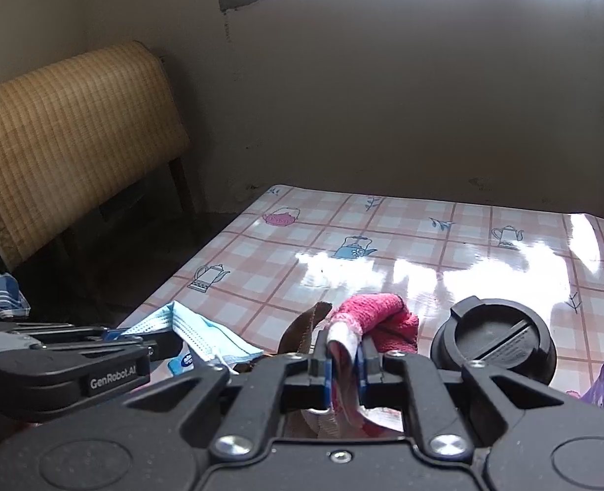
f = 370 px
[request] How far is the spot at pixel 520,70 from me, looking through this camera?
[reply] roughly 828 millimeters
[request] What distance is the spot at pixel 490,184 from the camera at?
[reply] roughly 1046 millimeters
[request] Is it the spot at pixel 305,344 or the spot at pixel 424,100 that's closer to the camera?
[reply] the spot at pixel 305,344
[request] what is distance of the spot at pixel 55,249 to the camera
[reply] roughly 1035 millimeters
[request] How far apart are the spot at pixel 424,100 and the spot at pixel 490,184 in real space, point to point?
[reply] roughly 342 millimeters
